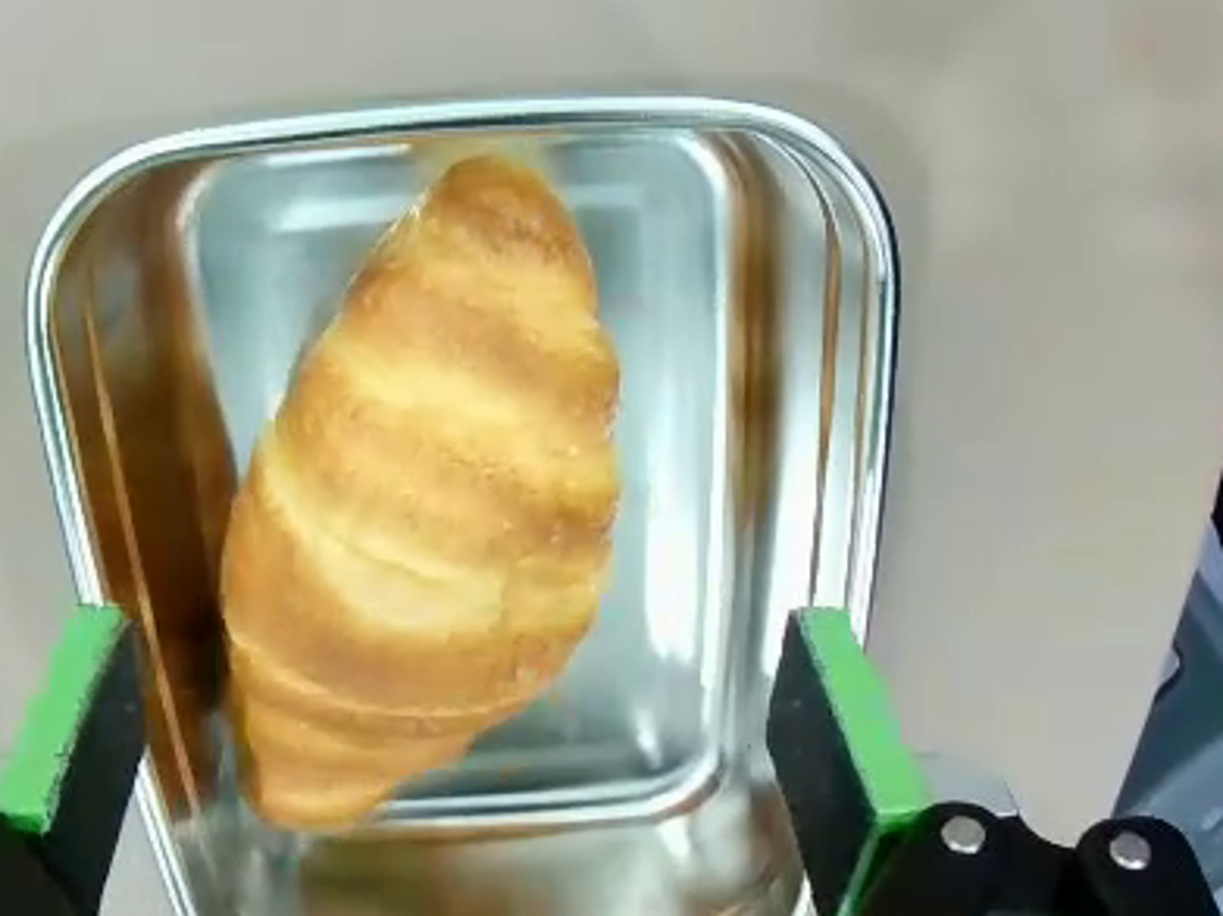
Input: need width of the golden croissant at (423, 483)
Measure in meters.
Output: Approximately 0.064 m.
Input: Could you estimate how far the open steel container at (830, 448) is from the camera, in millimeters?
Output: 184 mm, roughly.
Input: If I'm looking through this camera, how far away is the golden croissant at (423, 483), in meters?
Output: Around 0.174 m.
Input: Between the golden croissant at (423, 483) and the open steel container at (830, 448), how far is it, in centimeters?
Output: It's about 6.9 cm.
